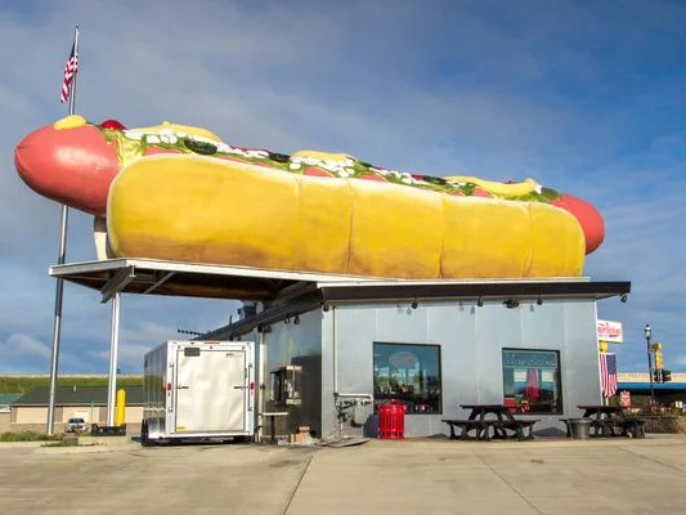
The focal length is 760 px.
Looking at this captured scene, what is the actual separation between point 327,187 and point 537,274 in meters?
6.95

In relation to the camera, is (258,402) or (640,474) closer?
(640,474)

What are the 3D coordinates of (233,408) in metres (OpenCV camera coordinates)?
(-2.58, 3.56, 17.87)

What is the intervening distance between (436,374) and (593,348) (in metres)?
4.64

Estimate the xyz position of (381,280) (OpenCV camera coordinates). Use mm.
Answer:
(1062, 619, 20764)

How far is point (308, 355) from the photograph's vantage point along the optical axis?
19334 mm

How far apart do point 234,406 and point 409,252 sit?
21.3 ft

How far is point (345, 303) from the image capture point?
1880 centimetres

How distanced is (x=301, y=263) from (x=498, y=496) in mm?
10597

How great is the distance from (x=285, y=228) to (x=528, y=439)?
7.89 m

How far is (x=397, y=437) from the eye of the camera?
17.8m

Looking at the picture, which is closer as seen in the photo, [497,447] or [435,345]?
[497,447]

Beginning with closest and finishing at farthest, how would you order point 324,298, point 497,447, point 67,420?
point 497,447 → point 324,298 → point 67,420

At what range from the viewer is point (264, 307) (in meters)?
24.0

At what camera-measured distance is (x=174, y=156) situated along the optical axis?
1896cm

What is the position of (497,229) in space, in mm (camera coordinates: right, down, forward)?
(4494, -805, 21916)

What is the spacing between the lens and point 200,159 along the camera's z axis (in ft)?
62.9

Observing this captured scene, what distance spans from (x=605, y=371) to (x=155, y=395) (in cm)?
2813

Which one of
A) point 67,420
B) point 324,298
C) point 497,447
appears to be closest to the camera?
point 497,447

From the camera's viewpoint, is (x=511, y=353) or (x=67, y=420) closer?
(x=511, y=353)

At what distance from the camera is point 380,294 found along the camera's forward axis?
18829 millimetres

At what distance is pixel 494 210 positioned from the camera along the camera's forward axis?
22073mm

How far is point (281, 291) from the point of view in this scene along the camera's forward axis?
22196 millimetres
